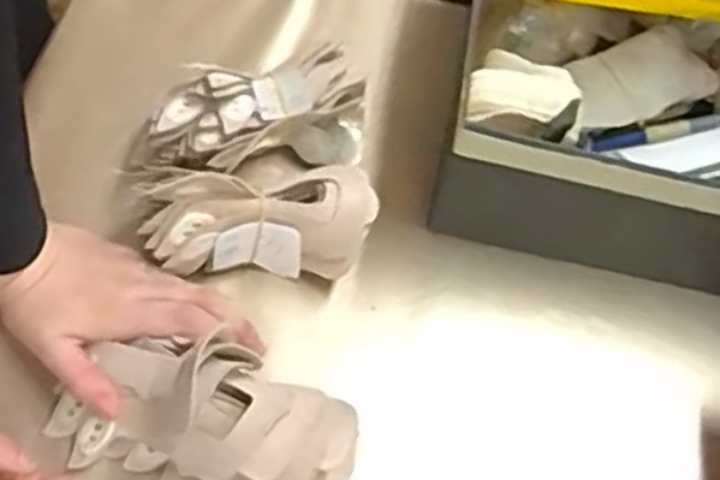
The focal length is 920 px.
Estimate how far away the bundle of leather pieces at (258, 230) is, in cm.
54.1
